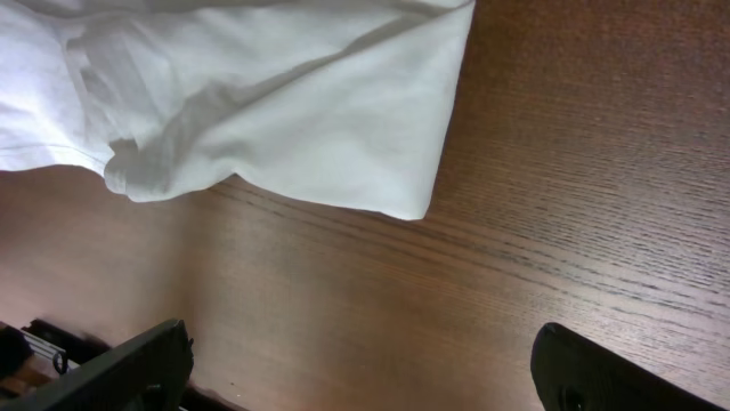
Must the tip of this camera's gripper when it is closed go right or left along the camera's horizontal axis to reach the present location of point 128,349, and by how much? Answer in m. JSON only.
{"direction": "left", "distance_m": 0.046}

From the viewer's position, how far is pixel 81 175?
343 millimetres

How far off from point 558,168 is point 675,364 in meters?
0.139

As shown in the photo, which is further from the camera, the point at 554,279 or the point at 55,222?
the point at 55,222

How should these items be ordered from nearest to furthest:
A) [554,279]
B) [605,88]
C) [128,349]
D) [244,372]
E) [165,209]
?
[128,349] < [605,88] < [554,279] < [165,209] < [244,372]

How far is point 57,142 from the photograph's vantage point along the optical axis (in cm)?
28.3

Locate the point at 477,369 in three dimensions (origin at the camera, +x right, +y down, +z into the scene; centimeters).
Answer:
(8.5, 12.1, 27.0)

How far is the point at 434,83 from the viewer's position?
17.7 cm

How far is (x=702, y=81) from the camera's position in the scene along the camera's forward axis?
0.149 metres

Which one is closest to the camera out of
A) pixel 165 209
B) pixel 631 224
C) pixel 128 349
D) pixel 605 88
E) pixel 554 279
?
pixel 128 349

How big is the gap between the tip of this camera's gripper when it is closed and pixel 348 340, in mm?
230

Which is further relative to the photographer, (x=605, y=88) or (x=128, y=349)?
(x=605, y=88)

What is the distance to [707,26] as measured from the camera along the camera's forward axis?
0.141m

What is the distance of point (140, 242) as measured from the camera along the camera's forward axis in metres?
0.359

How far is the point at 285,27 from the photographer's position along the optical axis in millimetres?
194

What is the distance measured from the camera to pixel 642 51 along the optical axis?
151mm

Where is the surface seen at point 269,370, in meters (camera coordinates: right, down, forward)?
(-0.095, 0.172, 0.382)

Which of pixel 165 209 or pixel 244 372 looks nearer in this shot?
pixel 165 209

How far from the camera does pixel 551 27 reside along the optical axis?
15.9 cm

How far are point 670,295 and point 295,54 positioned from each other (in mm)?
236

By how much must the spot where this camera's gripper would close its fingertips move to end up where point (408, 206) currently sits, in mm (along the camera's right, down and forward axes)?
(26, -34, 108)

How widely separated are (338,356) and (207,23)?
27.3 centimetres

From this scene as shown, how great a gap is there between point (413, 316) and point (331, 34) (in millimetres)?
194

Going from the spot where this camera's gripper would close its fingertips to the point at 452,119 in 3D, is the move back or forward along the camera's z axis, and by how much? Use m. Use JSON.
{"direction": "forward", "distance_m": 0.098}

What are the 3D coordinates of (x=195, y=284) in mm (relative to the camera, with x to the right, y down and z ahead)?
(-161, 78, 358)

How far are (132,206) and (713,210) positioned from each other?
40.7 cm
